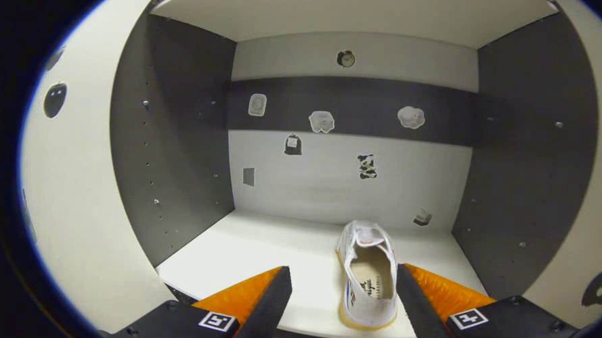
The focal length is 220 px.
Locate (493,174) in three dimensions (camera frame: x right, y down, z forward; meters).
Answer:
(0.286, 0.008, 0.229)

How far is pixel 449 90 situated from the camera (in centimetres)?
29.6

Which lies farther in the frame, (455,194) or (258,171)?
(258,171)

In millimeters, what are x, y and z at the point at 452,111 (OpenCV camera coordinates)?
(263, -120, 304)

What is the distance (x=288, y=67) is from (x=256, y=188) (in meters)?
0.293

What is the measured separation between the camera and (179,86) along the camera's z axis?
28.9 centimetres

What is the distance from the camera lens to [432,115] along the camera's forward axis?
1.049 ft

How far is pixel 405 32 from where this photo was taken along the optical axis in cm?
28.0

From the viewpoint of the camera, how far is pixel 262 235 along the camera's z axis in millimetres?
397

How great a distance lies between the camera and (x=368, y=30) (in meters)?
0.306

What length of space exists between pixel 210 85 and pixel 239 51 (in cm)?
12.2

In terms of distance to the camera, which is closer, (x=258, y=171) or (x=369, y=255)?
(x=369, y=255)

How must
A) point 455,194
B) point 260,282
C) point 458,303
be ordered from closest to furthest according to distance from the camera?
point 458,303 → point 260,282 → point 455,194

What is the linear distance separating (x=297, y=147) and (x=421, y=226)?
31.0 cm

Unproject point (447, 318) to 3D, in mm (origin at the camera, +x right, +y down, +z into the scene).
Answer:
(59, 76, 55)

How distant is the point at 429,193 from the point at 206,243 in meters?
0.435

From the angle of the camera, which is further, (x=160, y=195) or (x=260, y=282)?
(x=160, y=195)

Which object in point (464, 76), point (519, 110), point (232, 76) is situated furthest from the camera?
point (232, 76)

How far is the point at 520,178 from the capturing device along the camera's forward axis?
6.38 inches

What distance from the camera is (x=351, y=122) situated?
1.223ft

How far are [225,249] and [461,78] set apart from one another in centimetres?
55.0

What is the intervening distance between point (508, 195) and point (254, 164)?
0.460m

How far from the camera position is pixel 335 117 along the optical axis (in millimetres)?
379
